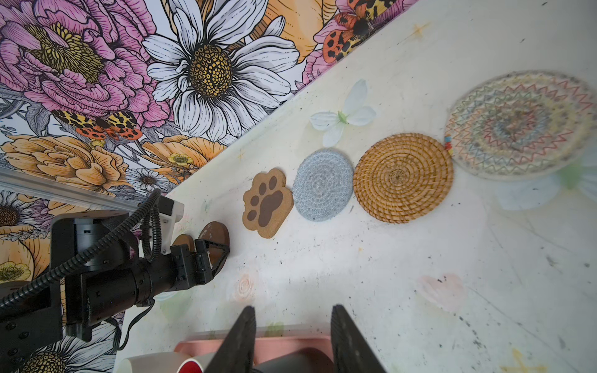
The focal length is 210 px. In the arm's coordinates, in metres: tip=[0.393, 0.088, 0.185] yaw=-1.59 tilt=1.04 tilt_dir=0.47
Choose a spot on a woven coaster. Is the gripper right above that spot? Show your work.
Woven coaster: pixel (405, 170)
Going straight down, the gripper lands at: (391, 301)
Gap right in the image ≈ 0.040 m
Gap up in the image ≈ 0.133 m
Image right, in the arm's axes = (cos(yaw), sin(yaw)) = (cos(-1.59), sin(-1.59)) = (-0.019, -1.000)
Image up, in the arm's axes = (-sin(yaw), cos(yaw)) = (1.000, -0.019)
Move = gap right × image right + gap up × image up = 0.040 × (-0.019, -1.000) + 0.133 × (1.000, -0.019) = (0.132, -0.043) m
New position = tip + move = (0.393, 0.088) + (0.132, -0.043) = (0.525, 0.045) m
Length of the move = √(0.132² + (-0.043)²) = 0.139 m
Lined up (within 0.02 m)? 0.139 ≥ 0.02, so no
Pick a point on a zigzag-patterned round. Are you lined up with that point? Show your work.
Zigzag-patterned round: pixel (521, 127)
Going straight down, the gripper lands at: (391, 301)
Gap right in the image ≈ 0.141 m
Gap up in the image ≈ 0.143 m
Image right, in the arm's axes = (cos(yaw), sin(yaw)) = (cos(-1.59), sin(-1.59)) = (-0.019, -1.000)
Image up, in the arm's axes = (-sin(yaw), cos(yaw)) = (1.000, -0.019)
Move = gap right × image right + gap up × image up = 0.141 × (-0.019, -1.000) + 0.143 × (1.000, -0.019) = (0.140, -0.144) m
New position = tip + move = (0.393, 0.088) + (0.140, -0.144) = (0.533, -0.056) m
Length of the move = √(0.140² + (-0.144)²) = 0.201 m
Lined up (within 0.02 m)? 0.201 ≥ 0.02, so no
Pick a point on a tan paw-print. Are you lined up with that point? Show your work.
Tan paw-print: pixel (268, 200)
Going straight down, the gripper lands at: (391, 301)
Gap right in the image ≈ -0.180 m
Gap up in the image ≈ 0.152 m
Image right, in the arm's axes = (cos(yaw), sin(yaw)) = (cos(-1.59), sin(-1.59)) = (-0.019, -1.000)
Image up, in the arm's axes = (-sin(yaw), cos(yaw)) = (1.000, -0.019)
Move = gap right × image right + gap up × image up = -0.180 × (-0.019, -1.000) + 0.152 × (1.000, -0.019) = (0.155, 0.177) m
New position = tip + move = (0.393, 0.088) + (0.155, 0.177) = (0.548, 0.265) m
Length of the move = √(0.155² + 0.177²) = 0.235 m
Lined up (within 0.02 m)? 0.235 ≥ 0.02, so no
